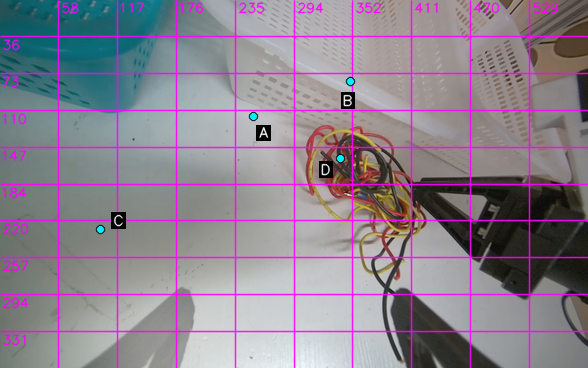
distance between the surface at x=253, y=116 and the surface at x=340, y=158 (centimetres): 10.1
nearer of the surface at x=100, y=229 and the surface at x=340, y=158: surface at x=100, y=229
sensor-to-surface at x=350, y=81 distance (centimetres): 13.6
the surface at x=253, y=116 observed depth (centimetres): 21.9
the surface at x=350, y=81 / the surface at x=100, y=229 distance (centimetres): 19.7
